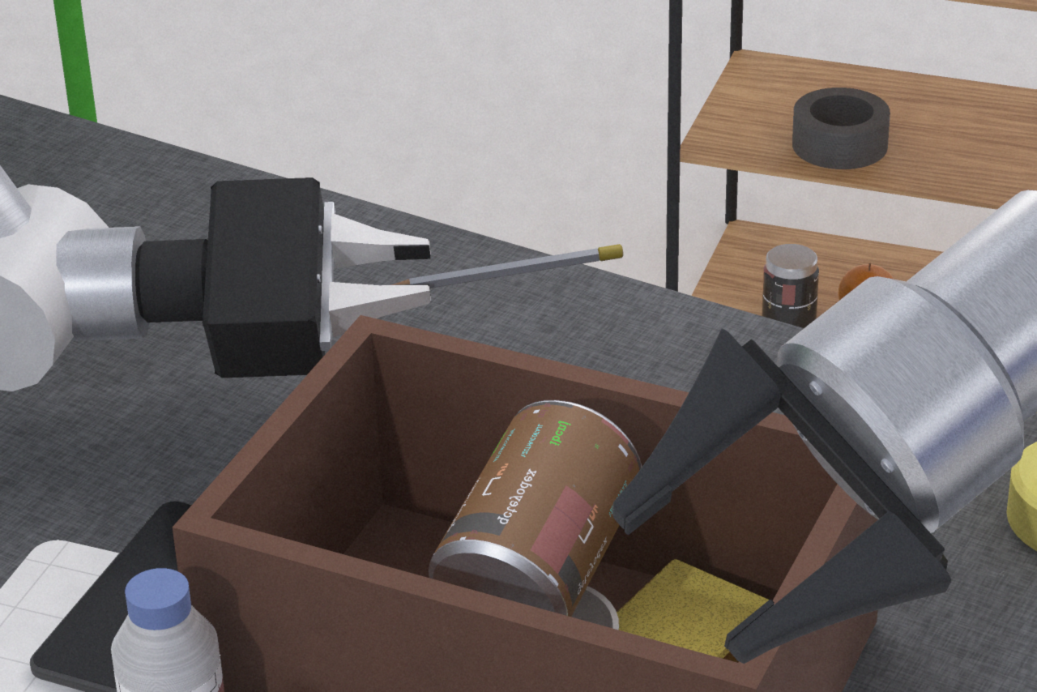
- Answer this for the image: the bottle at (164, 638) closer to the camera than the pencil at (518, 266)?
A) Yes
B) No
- A
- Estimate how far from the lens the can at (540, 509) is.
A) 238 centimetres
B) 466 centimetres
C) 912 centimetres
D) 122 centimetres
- D
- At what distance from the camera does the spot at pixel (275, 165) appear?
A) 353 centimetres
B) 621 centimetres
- A
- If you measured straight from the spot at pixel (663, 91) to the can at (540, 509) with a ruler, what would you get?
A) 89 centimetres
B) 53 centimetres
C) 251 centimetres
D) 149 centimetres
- C
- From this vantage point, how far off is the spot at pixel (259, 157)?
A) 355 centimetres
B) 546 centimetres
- A
